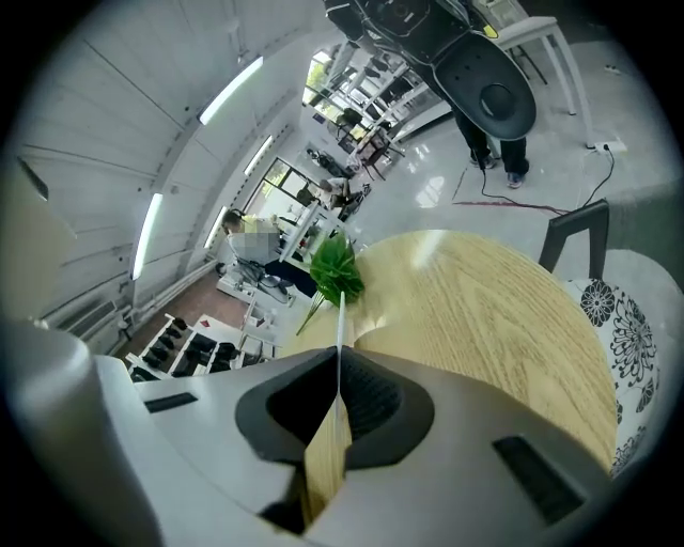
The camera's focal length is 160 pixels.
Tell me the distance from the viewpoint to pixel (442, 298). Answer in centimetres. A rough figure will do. 15
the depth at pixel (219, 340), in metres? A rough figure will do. 2.11
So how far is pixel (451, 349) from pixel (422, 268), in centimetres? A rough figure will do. 10
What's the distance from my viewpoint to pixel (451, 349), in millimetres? 118
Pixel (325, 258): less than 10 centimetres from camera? no
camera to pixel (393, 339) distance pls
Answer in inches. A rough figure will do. 7
